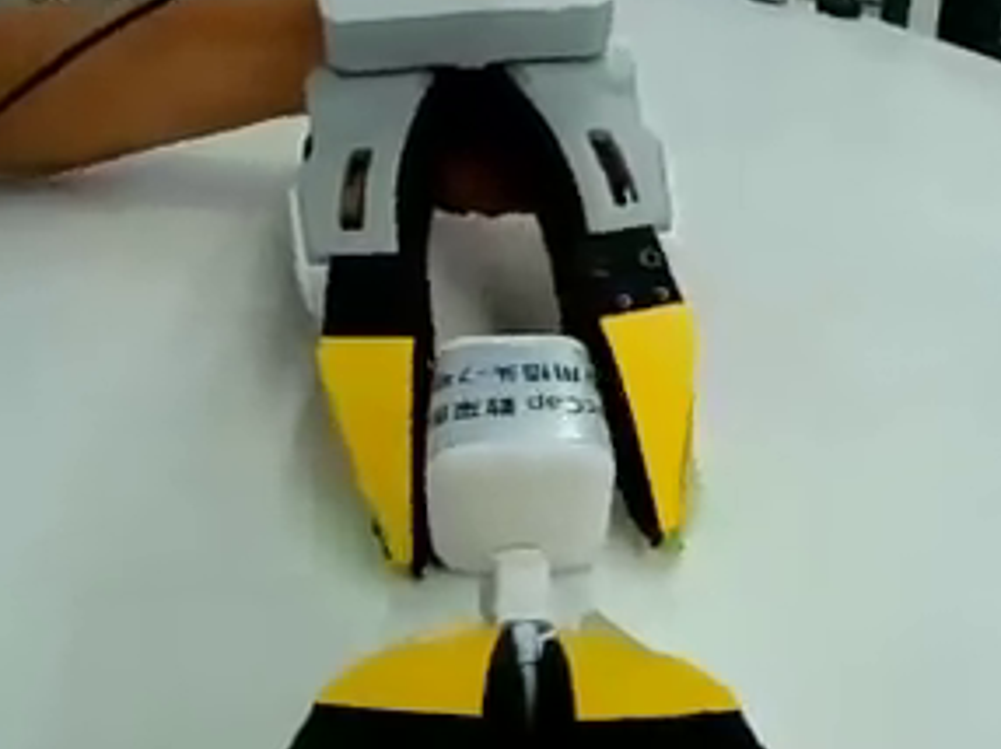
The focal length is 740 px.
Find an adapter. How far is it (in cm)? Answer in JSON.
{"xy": [512, 446], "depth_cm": 13.2}
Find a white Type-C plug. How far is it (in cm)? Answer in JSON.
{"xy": [519, 596], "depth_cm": 12.9}
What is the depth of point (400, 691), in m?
0.082
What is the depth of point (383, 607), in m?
0.136
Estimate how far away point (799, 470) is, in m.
0.175
